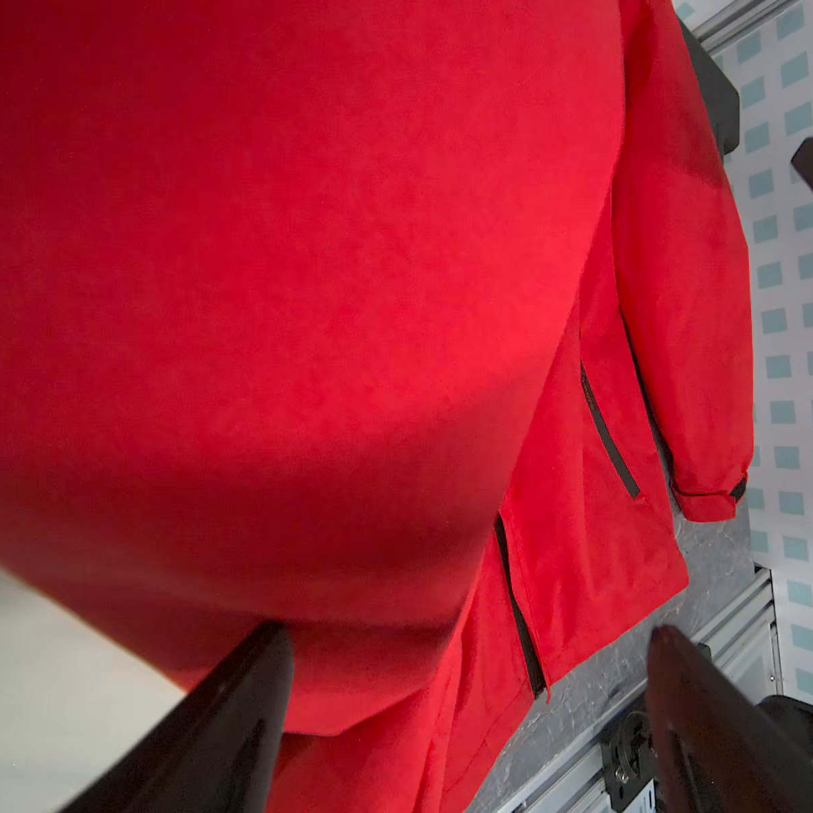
the zipper at pixel (533, 673) alignment move from the tool axis: Right by 2.1 inches; down by 10.0 inches.
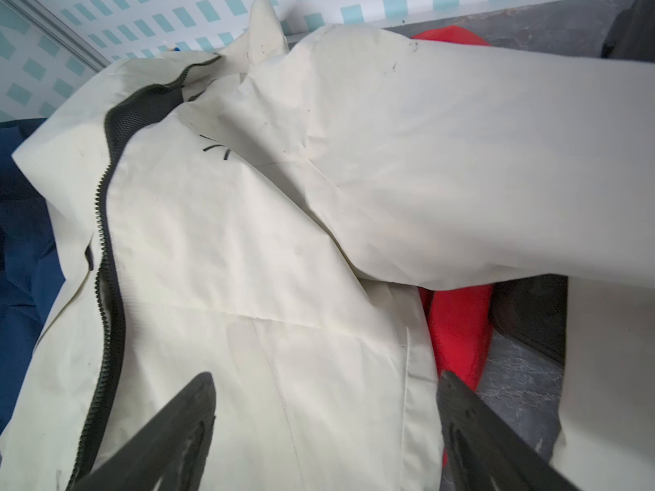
the zip at pixel (129, 116) alignment move from the tool axis: Left by 7.6 inches; up by 2.6 inches.
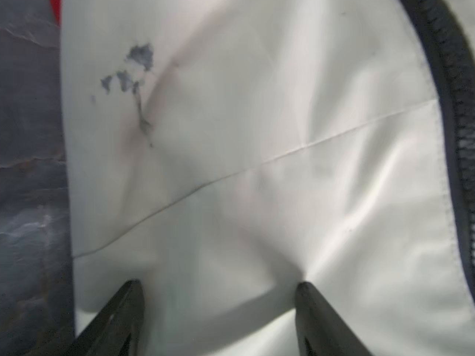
the zipper at pixel (464, 103) alignment move from the tool axis: Right by 3.2 inches; up by 2.6 inches.
